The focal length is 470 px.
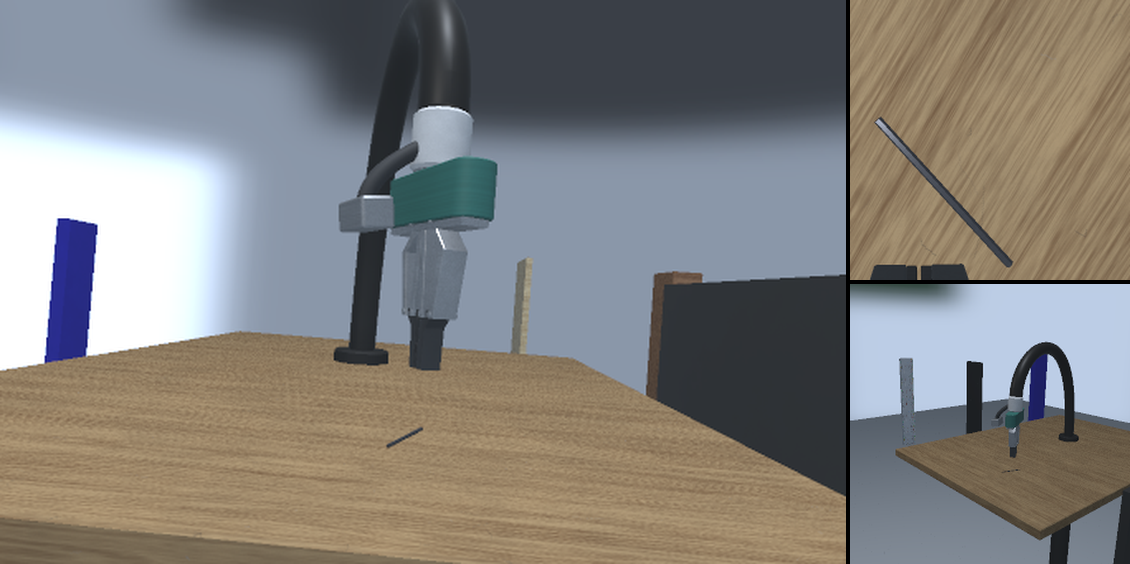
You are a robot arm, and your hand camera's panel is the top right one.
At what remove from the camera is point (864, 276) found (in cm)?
16.9

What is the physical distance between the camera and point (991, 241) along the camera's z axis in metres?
0.171

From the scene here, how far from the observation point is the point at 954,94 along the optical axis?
0.528ft

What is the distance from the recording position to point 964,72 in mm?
160

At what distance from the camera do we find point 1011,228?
0.174 metres

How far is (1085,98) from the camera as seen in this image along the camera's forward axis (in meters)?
0.168

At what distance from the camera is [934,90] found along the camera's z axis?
0.160m

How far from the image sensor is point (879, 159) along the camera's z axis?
0.530ft

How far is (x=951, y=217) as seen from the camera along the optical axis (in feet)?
0.556
